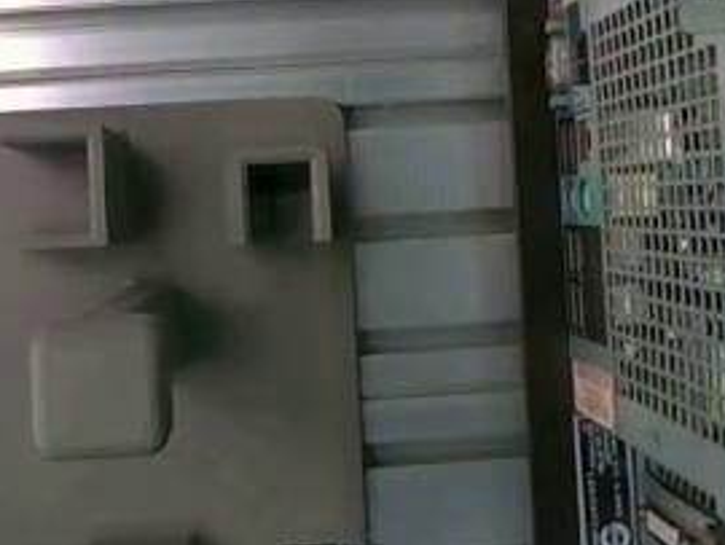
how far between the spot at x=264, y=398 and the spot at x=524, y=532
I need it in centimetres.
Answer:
approximately 10cm
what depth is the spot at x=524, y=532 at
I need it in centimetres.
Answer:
approximately 39cm
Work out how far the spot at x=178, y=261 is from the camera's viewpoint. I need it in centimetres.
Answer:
approximately 37cm
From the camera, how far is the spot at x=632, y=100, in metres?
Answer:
approximately 0.30m
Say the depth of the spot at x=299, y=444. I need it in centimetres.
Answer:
approximately 37cm
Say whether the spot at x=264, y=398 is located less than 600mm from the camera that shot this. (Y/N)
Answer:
Y
